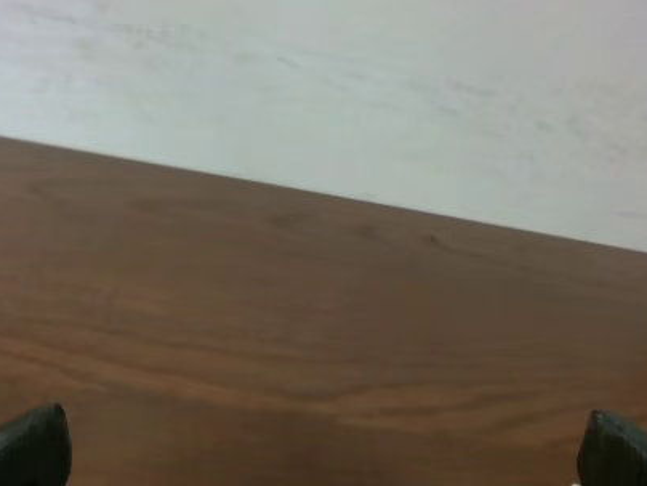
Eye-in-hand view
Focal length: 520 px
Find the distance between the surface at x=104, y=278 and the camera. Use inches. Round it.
I'd estimate 16 in.
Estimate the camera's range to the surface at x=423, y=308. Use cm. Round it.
Somewhere near 45 cm.
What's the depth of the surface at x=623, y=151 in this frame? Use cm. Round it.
That's 60 cm.
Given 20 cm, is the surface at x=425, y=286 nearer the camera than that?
nope
